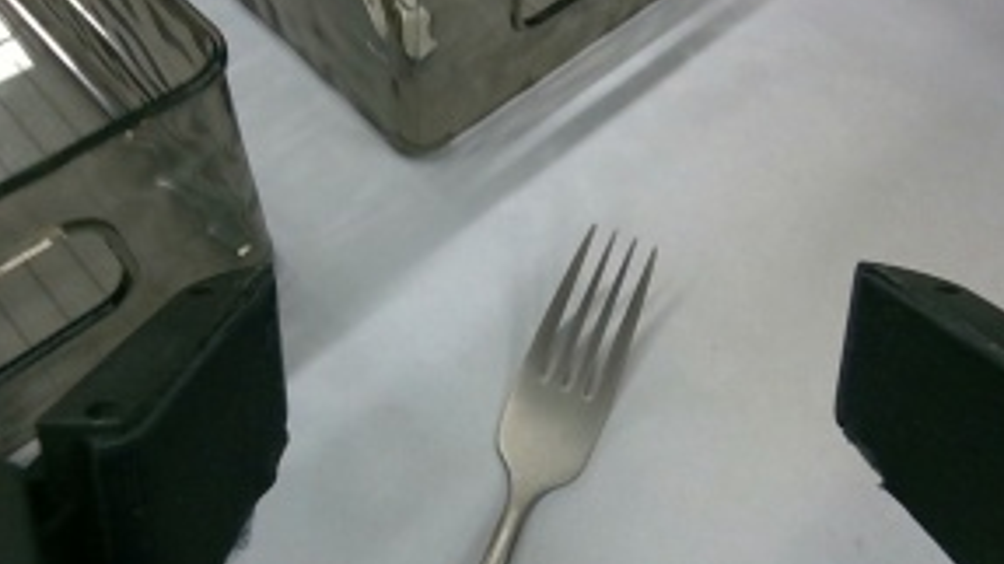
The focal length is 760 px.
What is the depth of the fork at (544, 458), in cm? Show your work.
True span ≈ 2.1 cm
Edges: (497, 440), (578, 472)
Apparent span = √((578 - 497)² + (472 - 440)²) = 87 px
Distance = focal length · true span / apparent span = 760 · 2.1 / 87 = 18.3 cm
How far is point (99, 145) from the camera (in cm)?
12.5
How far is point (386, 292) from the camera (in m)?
0.199
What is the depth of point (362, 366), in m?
0.188
